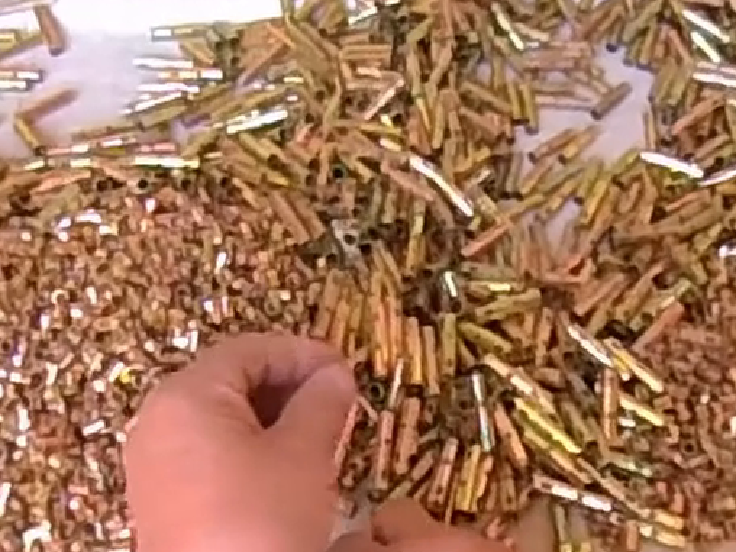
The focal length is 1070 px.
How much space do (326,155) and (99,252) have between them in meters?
0.142

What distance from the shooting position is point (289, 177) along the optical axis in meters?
0.623

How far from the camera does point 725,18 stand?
0.762m

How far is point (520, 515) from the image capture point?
51.4cm

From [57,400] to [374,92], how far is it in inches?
11.56

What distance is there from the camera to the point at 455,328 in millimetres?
566

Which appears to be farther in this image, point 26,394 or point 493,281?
point 493,281

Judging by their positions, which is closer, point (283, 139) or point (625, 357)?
point (625, 357)

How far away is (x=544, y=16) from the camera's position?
0.758 meters

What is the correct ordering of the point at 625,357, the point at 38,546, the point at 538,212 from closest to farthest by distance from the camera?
the point at 38,546 < the point at 625,357 < the point at 538,212

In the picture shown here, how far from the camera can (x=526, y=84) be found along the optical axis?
2.375 ft

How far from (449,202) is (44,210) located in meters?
0.234

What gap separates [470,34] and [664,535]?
0.377 meters

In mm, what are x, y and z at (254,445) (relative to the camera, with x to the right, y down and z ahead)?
(-39, 58, 367)

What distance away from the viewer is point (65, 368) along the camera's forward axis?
0.533 metres

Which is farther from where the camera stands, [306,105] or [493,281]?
[306,105]

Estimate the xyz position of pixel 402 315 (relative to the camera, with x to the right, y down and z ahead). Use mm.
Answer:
(18, 20, 560)

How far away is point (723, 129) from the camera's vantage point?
2.278ft

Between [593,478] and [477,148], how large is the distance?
23.8cm

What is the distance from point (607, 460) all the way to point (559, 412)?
3.3 centimetres

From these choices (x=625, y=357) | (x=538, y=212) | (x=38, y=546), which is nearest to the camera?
(x=38, y=546)

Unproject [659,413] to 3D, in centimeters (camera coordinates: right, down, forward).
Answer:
(14.9, 7.0, 54.1)

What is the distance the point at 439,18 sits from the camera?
2.354 ft
